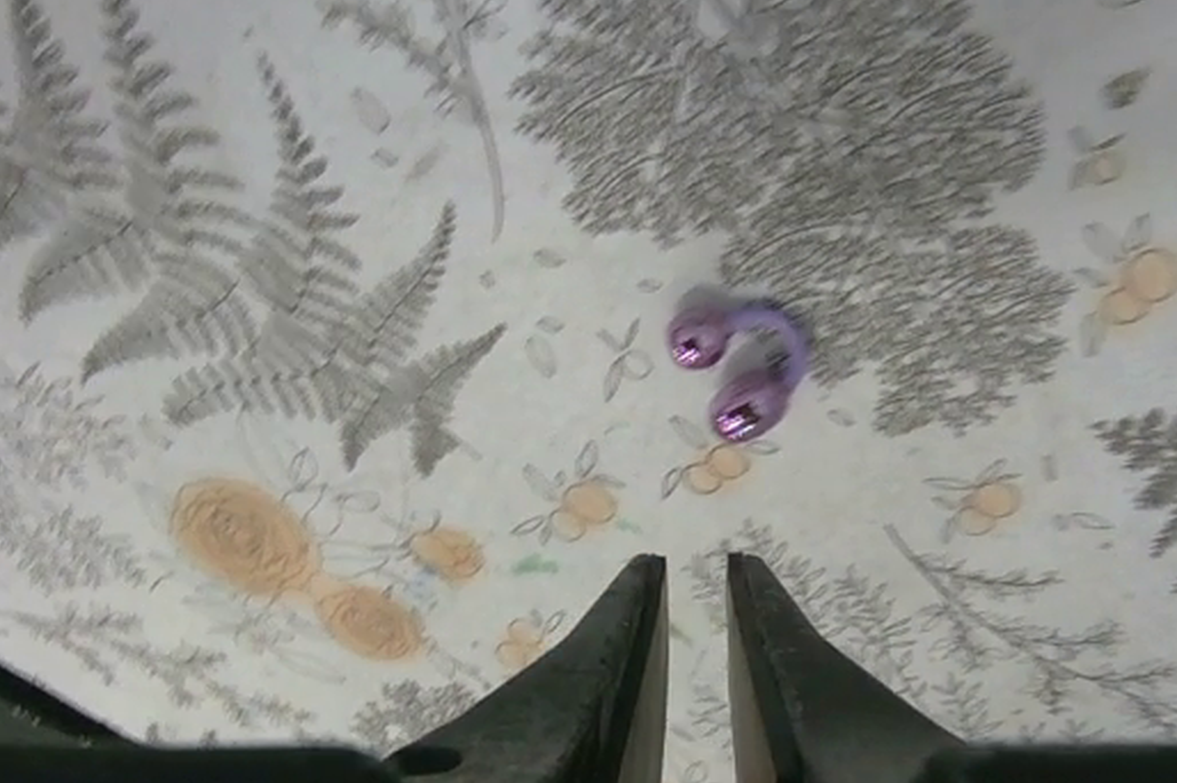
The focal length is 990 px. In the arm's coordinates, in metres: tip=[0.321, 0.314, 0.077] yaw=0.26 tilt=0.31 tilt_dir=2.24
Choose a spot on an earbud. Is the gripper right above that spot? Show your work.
Earbud: at (749, 406)
Spot straight below the gripper: (742, 344)
Gap right in the picture: about 0.003 m
Gap up in the picture: about -0.013 m
Picture right, in the arm's axes = (cos(yaw), sin(yaw)) = (cos(0.26), sin(0.26)) = (0.966, 0.257)
Picture up, in the arm's axes = (-sin(yaw), cos(yaw)) = (-0.257, 0.966)
Move = gap right * picture right + gap up * picture up = 0.003 * (0.966, 0.257) + (-0.013) * (-0.257, 0.966) = (0.006, -0.012) m
Goal = tip + move = (0.321, 0.314) + (0.006, -0.012) = (0.327, 0.302) m
Length of the move = sqrt(0.006^2 + (-0.012)^2) = 0.013 m
Lined up (within 0.02 m)? 0.013 < 0.02, so yes
